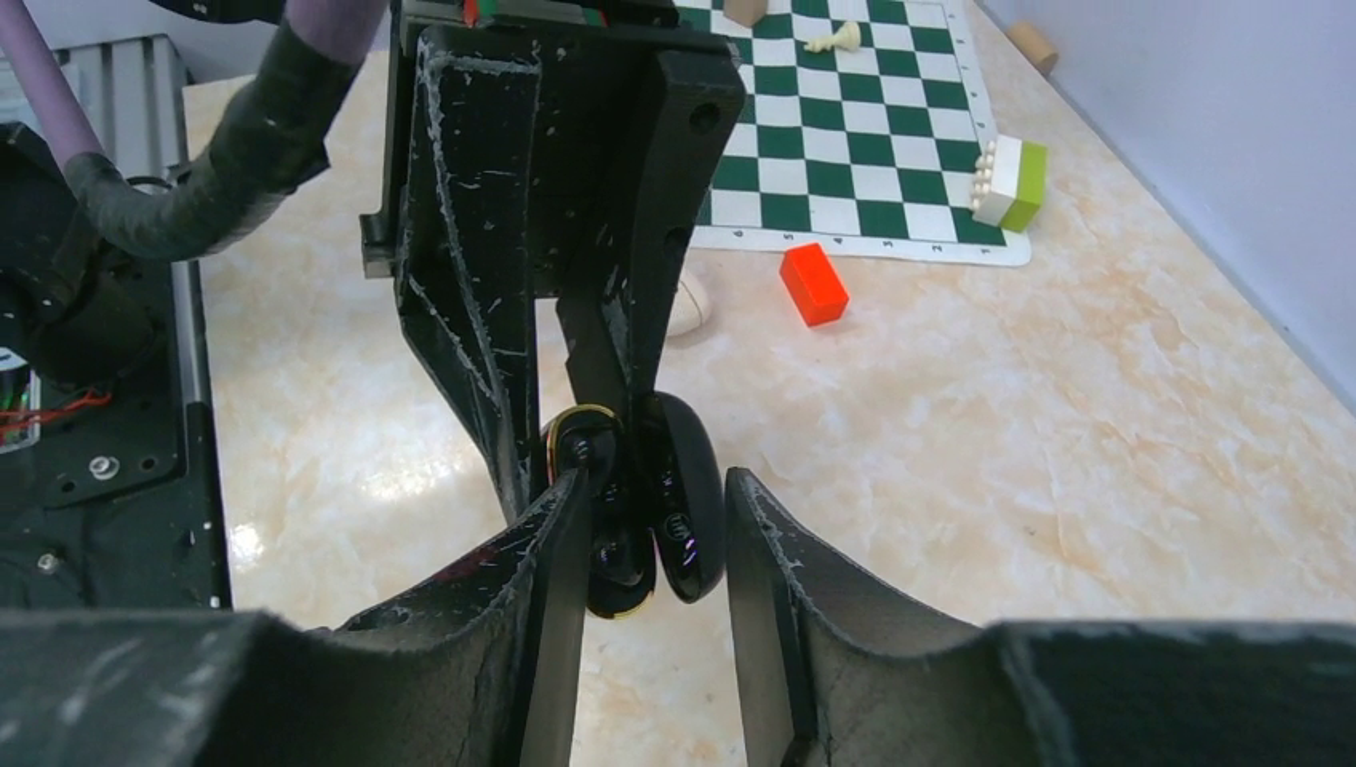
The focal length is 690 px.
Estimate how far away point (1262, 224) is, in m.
0.519
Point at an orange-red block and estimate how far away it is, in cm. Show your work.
Pixel: (813, 286)
Opposite edges: (795, 247), (832, 321)
Size in the image = √((832 - 795)² + (321 - 247)²) = 83 px
Actual size ≈ 5.7 cm
Distance from the camera = focal length × actual size / size in the image = 690 × 5.7 / 83 = 47.4 cm
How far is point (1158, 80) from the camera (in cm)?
55.8
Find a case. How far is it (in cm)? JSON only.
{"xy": [616, 566], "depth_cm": 16.3}
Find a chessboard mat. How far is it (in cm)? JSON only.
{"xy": [865, 130], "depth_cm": 56.8}
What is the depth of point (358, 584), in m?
0.375
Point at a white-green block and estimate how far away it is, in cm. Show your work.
Pixel: (1013, 179)
Opposite edges: (1000, 227), (1018, 140)
Size in the image = √((1018 - 1000)² + (227 - 140)²) = 89 px
Actual size ≈ 6.9 cm
Distance from the camera = focal length × actual size / size in the image = 690 × 6.9 / 89 = 53.5 cm
